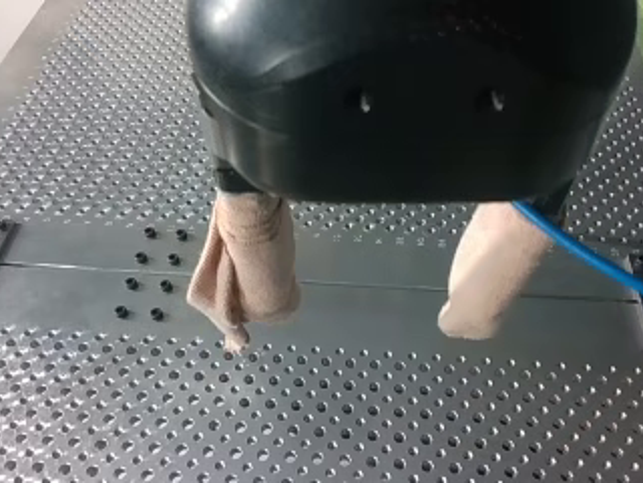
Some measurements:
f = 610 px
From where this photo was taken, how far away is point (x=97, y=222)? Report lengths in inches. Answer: Roughly 23.5 in.
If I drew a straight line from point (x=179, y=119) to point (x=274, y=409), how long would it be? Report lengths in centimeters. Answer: ~37.3 cm
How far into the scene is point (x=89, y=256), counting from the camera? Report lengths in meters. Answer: The depth is 0.570 m.
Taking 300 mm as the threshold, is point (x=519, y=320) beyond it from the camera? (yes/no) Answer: Yes.
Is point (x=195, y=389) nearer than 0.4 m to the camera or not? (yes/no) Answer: No.
